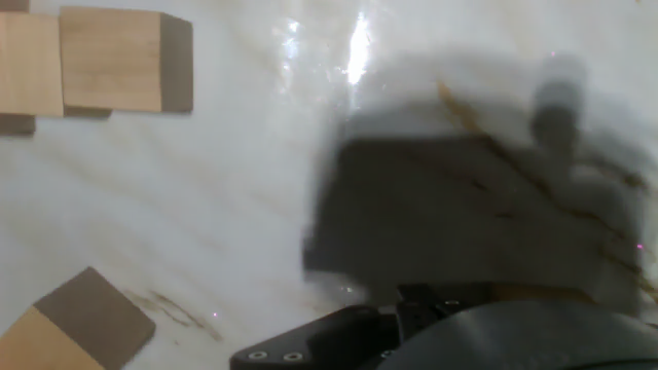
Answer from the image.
- Report the depth value at the spot at pixel <270, 178>. Report lengths in inches. Digits only.
= 11.3
- Can you tell how far the spot at pixel <64, 70> is from the camera in inches? Digits only.
= 9.1
- At what distance from the camera does the spot at pixel <235, 31> appear in inches? Digits only.
= 10.7
- what is distance of the spot at pixel <280, 57> to the camera
Report lengths in inches. Digits only.
= 10.8
- Is the distance from the camera to the spot at pixel <37, 78> smaller than the distance from the camera to the spot at pixel <210, 172>?
= yes
- How far is the spot at pixel <24, 268> from me, looking through this camera in inches? Digits only.
= 12.1
